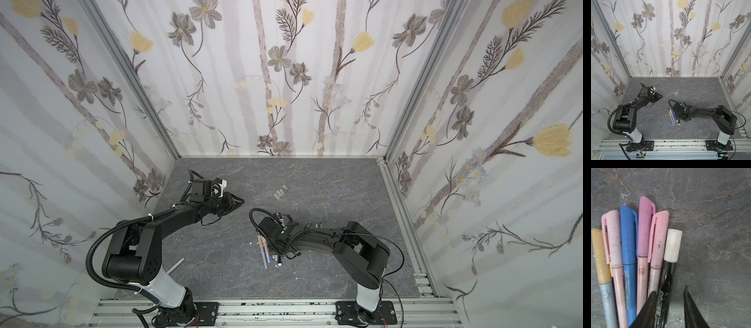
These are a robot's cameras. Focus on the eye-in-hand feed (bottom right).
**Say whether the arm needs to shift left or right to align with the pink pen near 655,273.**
Left.

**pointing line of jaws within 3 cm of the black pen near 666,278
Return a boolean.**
True

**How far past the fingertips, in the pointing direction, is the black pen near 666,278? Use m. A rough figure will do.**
0.01 m.

